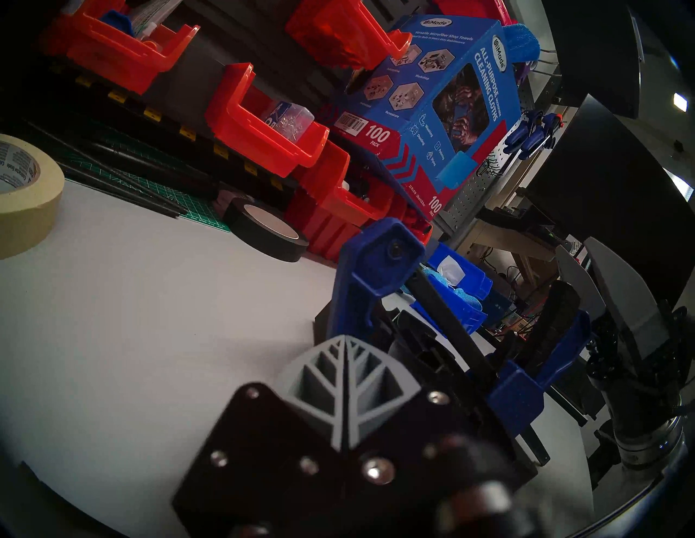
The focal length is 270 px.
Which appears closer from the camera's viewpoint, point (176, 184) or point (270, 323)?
point (270, 323)

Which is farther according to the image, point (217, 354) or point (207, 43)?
point (207, 43)

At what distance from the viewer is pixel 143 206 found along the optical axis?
20.7 centimetres

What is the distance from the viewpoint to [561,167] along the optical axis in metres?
0.586

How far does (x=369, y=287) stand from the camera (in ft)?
0.417

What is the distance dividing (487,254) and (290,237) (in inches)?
51.92

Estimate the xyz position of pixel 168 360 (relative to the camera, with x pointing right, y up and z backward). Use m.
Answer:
(-0.079, -0.040, -0.107)

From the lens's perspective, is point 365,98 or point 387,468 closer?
point 387,468

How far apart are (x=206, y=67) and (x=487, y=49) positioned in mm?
345

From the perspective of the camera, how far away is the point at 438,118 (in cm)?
30.0

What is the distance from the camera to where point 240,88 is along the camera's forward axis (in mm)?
201

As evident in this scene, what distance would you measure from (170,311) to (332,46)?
0.339 metres

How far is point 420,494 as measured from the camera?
0.046m

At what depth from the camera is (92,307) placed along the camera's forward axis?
0.100 metres

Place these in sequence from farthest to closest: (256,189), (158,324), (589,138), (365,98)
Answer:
(589,138), (256,189), (365,98), (158,324)

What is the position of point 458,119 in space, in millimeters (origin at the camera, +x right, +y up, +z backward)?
(143, 193, -316)

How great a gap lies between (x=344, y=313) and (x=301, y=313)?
0.345 feet

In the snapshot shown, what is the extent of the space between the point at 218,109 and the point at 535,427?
572 mm

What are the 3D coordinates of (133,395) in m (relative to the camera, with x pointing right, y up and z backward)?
(-0.079, -0.046, -0.084)

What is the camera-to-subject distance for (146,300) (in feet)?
0.417

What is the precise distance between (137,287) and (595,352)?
34.7 centimetres

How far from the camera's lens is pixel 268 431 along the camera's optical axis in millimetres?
62

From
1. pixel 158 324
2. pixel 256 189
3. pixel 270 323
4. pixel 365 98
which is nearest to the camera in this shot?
pixel 158 324
